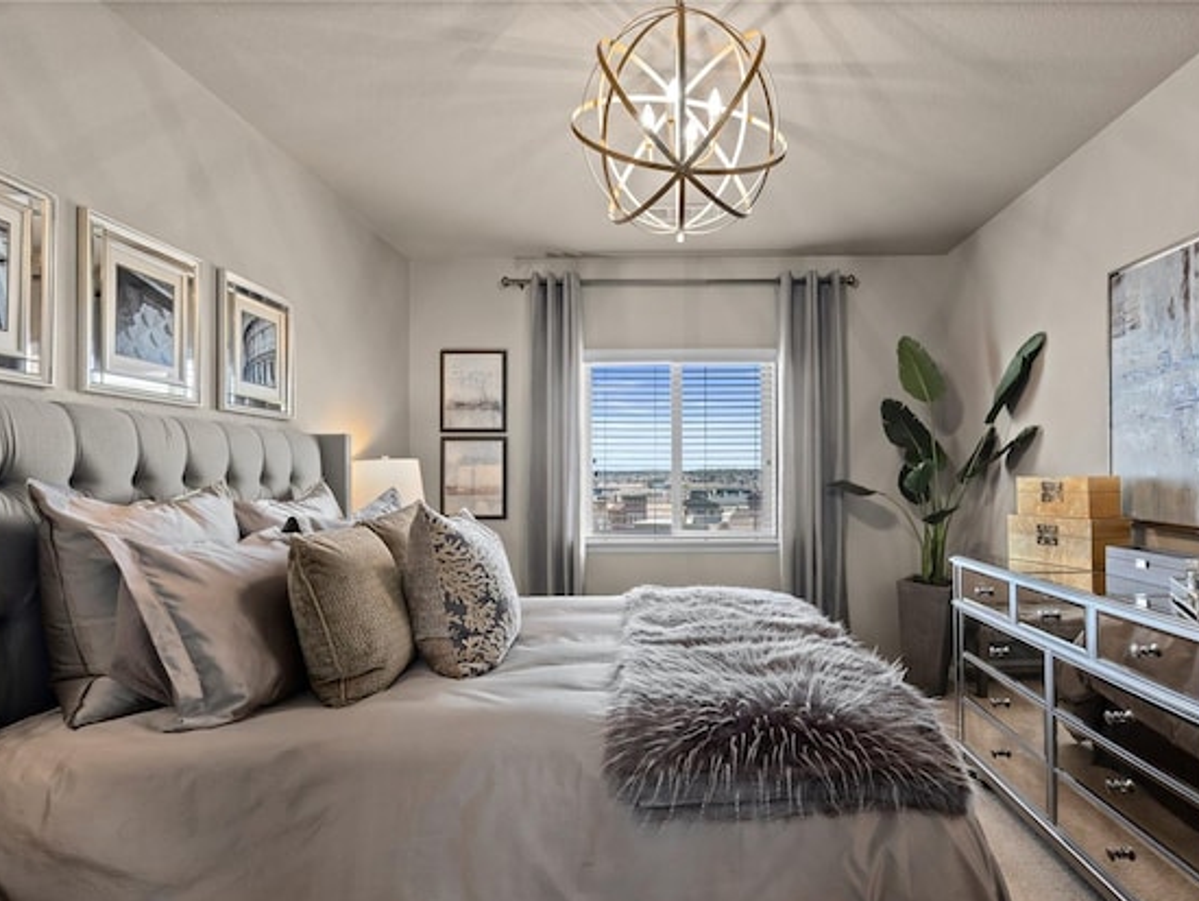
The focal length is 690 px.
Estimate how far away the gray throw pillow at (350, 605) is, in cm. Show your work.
Opposite edges: (333, 529), (368, 697)
True size: about 36.8 cm
Size in the image = sqrt((368 - 333)^2 + (697 - 529)^2) = 172 px
Distance from the camera = focal length * true size / size in the image = 690 * 36.8 / 172 = 147.6 cm
